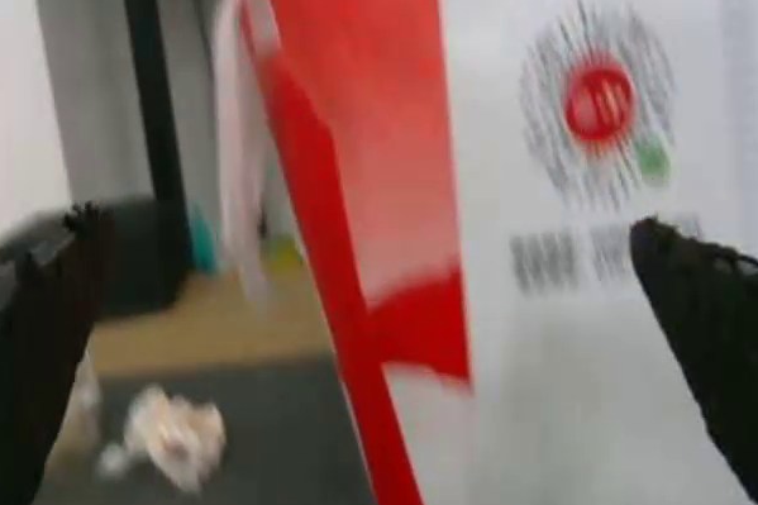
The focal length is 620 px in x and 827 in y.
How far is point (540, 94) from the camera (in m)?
0.19
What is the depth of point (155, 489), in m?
0.44
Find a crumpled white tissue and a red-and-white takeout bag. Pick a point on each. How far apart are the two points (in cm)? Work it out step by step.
Crumpled white tissue: pixel (172, 436), depth ≈ 45.4 cm
Red-and-white takeout bag: pixel (521, 155), depth ≈ 19.5 cm
Difference in the image plane ≈ 21.7 cm
Depth difference = 45.4 - 19.5 = 25.9 cm
Straight-line distance = √(difference in the image plane² + depth difference²) = √(21.7² + 25.9²) = 33.8 cm
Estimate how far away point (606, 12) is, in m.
0.19
